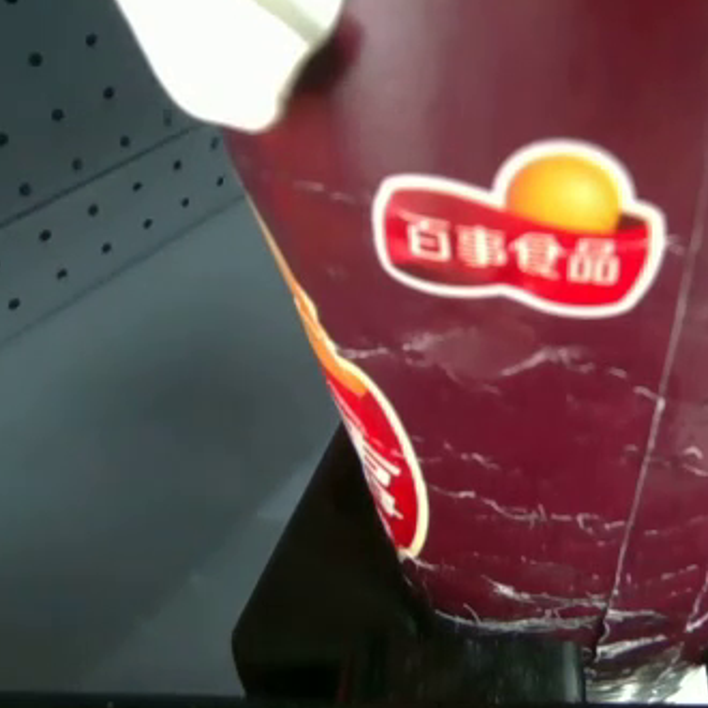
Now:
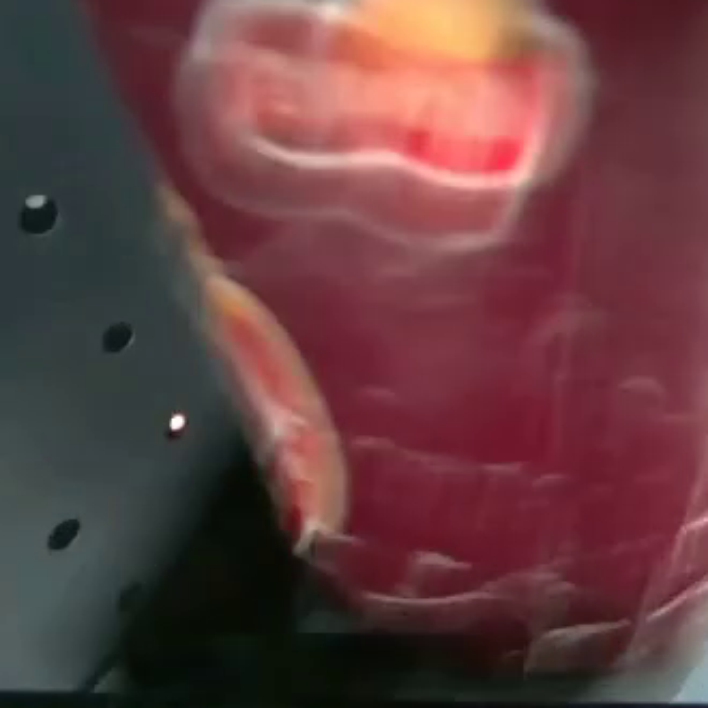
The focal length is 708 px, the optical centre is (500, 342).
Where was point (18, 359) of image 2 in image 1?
[64, 54]
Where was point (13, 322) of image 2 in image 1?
[65, 37]
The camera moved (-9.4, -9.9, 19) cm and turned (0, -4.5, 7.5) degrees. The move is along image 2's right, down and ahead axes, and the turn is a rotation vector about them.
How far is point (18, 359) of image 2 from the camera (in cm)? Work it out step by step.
Same point in image 1: (64, 54)
Lens distortion: too large to triangulate
Depth by eye ≈ 11.3 cm
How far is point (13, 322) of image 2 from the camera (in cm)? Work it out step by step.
Same point in image 1: (65, 37)
Lens distortion: too large to triangulate
Depth by eye ≈ 11.0 cm
